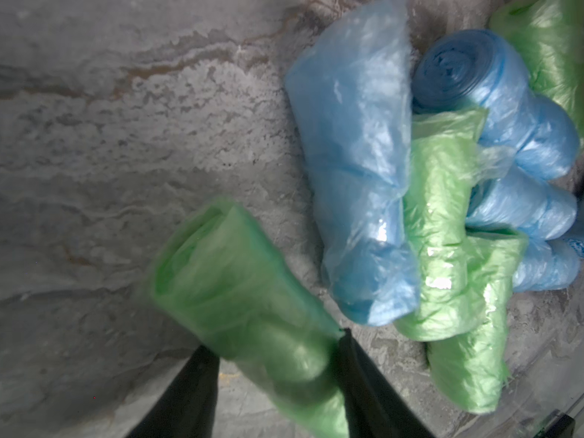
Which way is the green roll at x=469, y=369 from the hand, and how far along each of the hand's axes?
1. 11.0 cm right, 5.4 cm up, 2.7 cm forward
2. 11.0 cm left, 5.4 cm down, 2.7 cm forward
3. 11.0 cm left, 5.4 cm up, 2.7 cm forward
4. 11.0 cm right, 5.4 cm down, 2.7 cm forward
4
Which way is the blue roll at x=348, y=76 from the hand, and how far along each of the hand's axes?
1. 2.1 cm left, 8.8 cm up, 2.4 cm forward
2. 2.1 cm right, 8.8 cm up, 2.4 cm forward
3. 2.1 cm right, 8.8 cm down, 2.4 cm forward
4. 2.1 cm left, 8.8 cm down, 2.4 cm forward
2
